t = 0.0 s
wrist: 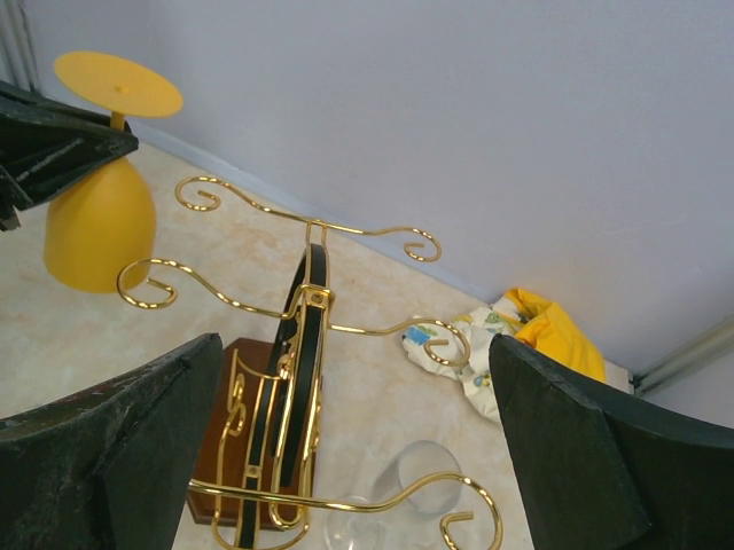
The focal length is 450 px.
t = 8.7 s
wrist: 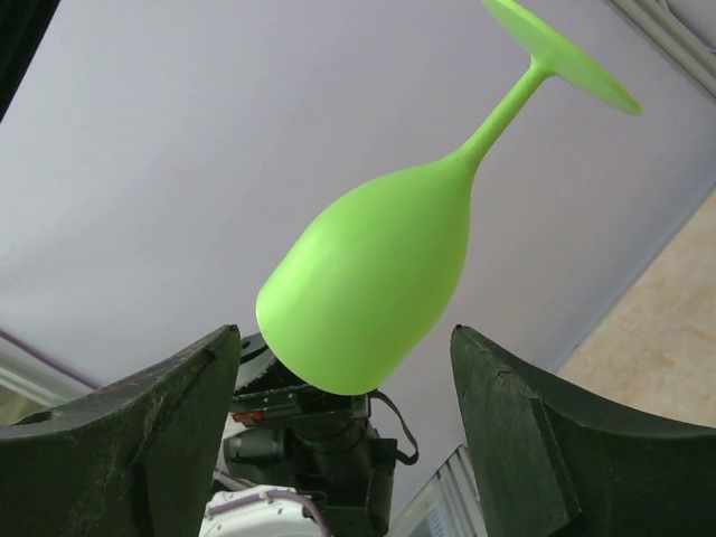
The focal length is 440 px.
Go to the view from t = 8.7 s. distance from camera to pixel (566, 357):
747 millimeters
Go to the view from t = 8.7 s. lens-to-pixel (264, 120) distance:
650 millimeters
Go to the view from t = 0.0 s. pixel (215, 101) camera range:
705 millimeters
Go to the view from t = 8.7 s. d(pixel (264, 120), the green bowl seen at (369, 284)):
544 millimeters
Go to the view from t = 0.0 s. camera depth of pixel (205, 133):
752 millimeters
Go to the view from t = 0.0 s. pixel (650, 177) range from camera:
571 millimeters
